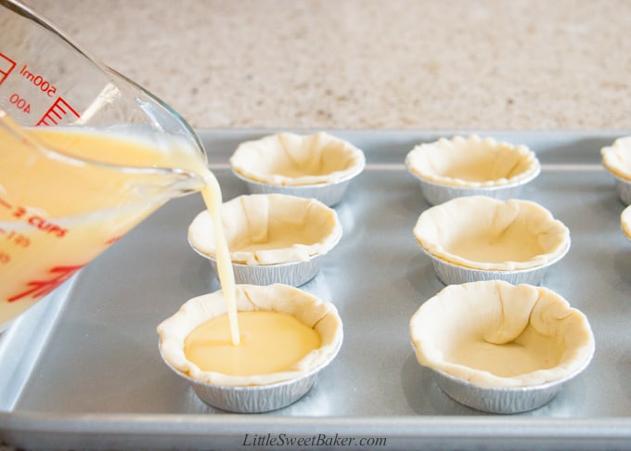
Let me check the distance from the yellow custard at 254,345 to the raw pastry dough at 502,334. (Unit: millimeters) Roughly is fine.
119
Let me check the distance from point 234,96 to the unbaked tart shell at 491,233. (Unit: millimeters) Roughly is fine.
250
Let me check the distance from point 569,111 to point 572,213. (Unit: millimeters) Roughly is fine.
128
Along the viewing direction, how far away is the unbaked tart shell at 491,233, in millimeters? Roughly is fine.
735
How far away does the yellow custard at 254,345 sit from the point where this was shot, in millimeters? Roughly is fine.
623
